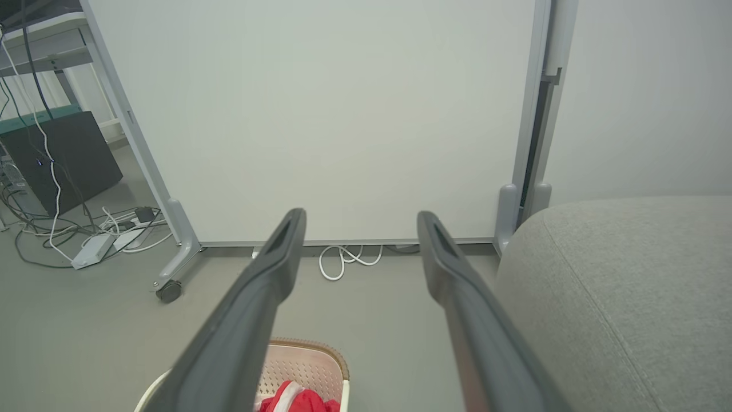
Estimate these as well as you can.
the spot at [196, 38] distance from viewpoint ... 0.61 meters.
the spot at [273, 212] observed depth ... 0.83 meters.
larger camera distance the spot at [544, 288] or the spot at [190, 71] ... The spot at [190, 71].
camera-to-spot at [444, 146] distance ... 0.67 meters.
